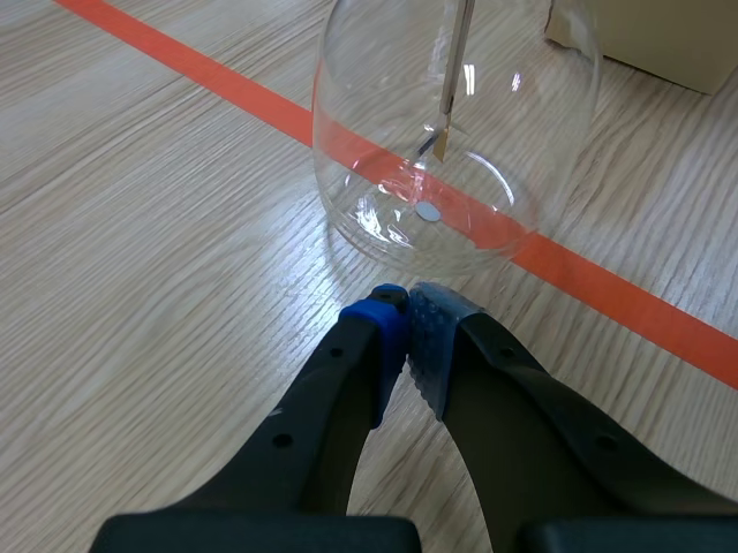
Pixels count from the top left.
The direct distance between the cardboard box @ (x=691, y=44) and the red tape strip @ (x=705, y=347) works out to 0.166 m.
